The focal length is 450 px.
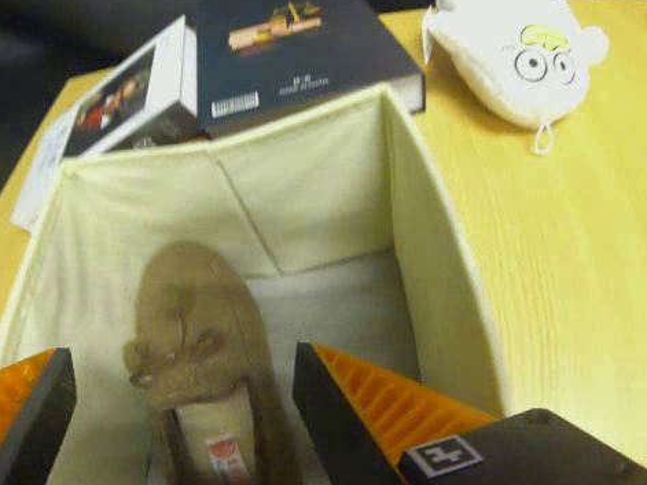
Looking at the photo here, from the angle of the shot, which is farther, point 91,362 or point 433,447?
point 91,362

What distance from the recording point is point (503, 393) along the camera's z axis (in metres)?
0.134

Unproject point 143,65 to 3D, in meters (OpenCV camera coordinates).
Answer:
(-0.179, -0.210, 0.403)

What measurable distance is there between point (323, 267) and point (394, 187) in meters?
0.102

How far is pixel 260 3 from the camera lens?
0.392 metres

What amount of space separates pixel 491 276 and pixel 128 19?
24.73 inches

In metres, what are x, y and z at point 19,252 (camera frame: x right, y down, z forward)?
(-0.315, 0.022, 0.399)

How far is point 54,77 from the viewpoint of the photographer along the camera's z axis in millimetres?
609

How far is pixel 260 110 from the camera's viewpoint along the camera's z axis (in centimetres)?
29.3

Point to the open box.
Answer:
(441, 264)

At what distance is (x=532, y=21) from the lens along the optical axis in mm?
332

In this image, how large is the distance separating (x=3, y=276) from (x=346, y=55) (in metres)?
0.415

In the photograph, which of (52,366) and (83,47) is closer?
(52,366)

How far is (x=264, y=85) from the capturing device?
30.6 cm

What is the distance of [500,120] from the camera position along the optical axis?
0.409 meters

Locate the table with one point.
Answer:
(600, 239)

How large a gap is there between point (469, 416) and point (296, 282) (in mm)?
240

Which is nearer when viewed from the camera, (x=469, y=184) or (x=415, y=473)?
(x=415, y=473)

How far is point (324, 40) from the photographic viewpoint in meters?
0.329
